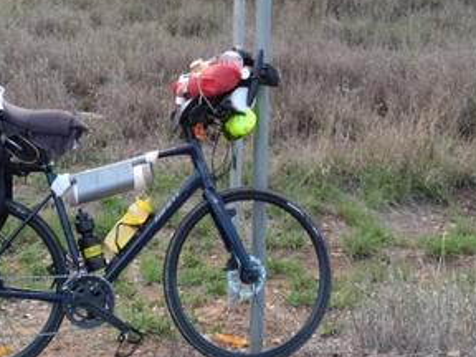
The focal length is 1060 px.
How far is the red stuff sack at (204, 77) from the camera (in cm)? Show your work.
Endpoints: (173, 91), (241, 72)
Actual size ≈ 26.9 cm
Size in the image = √((241 - 173)² + (91 - 72)²) = 71 px
Distance from the camera = focal length × actual size / size in the image = 1060 × 26.9 / 71 = 401.6 cm
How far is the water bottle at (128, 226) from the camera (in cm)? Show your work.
Endpoints: (151, 198), (105, 251)
Actual size ≈ 28.0 cm
Size in the image = √((151 - 105)² + (251 - 198)²) = 70 px
Distance from the camera = focal length × actual size / size in the image = 1060 × 28.0 / 70 = 424.0 cm
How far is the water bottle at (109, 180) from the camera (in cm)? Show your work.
Endpoints: (67, 191), (153, 171)
Actual size ≈ 34.0 cm
Size in the image = √((153 - 67)² + (191 - 171)²) = 88 px
Distance from the camera = focal length × actual size / size in the image = 1060 × 34.0 / 88 = 409.5 cm
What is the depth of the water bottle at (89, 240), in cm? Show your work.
Endpoints: (81, 210), (97, 270)
Actual size ≈ 24.4 cm
Size in the image = √((97 - 81)² + (270 - 210)²) = 62 px
Distance from the camera = focal length × actual size / size in the image = 1060 × 24.4 / 62 = 417.2 cm
